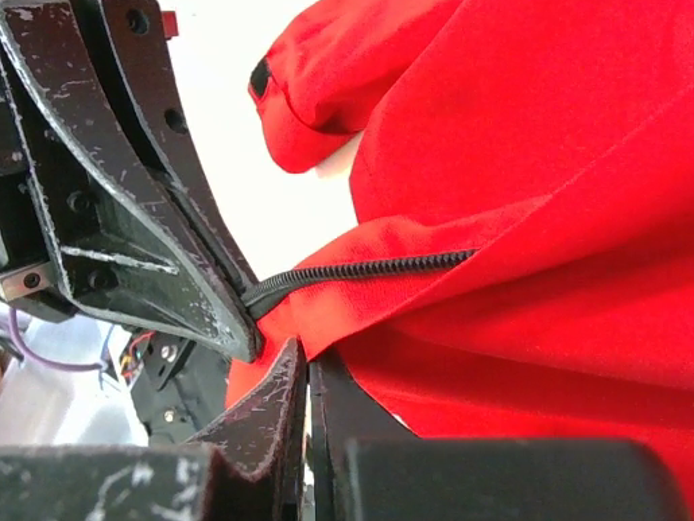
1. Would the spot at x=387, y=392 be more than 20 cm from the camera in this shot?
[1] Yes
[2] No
2
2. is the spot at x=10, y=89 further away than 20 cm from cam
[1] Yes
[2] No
2
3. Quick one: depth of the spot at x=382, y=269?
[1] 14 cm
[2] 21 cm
1
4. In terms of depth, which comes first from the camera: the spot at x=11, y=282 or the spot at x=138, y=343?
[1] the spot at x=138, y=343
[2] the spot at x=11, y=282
2
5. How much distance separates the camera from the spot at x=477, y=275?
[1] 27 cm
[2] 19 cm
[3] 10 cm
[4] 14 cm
4
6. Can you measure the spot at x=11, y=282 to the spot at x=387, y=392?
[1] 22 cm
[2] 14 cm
2
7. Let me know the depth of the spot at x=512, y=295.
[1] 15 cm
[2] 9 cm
1
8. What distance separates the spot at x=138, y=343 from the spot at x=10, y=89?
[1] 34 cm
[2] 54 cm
1
